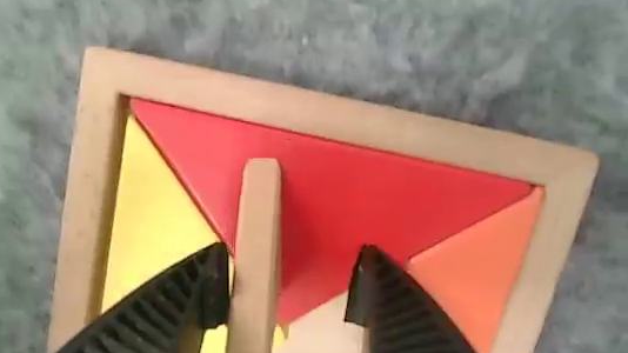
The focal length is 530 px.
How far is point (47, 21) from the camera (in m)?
0.138
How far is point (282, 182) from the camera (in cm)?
13.0
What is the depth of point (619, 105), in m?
0.125
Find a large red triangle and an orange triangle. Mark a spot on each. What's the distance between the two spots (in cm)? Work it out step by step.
Large red triangle: pixel (351, 197), depth ~ 12.8 cm
Orange triangle: pixel (468, 271), depth ~ 12.9 cm
Gap across the image ~ 3.3 cm
Depth gap = 12.9 - 12.8 = 0.1 cm
Total distance = sqrt(gap across the image**2 + depth gap**2) = sqrt(3.3**2 + 0.1**2) = 3.3 cm
